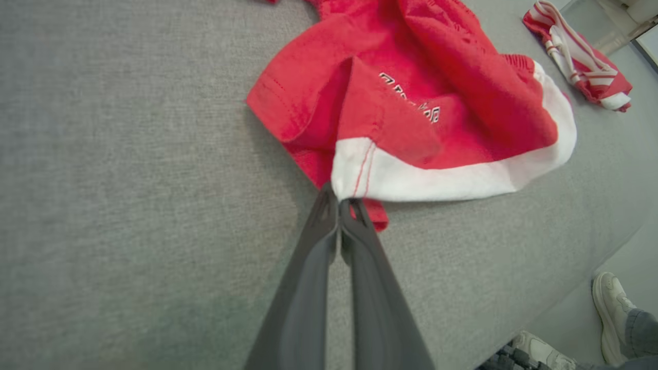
Of the spot at (99, 103) and the spot at (474, 176), the one sitting further away is the spot at (474, 176).
Seen from the camera, the spot at (88, 107) lies at a depth of 10.9 cm.
Looking through the camera, the spot at (251, 44) is about 15.3 cm away.
The camera depth at the spot at (507, 105) is 16.6 cm.
The spot at (507, 105) and the spot at (99, 103) sit about 23.4 cm from each other.
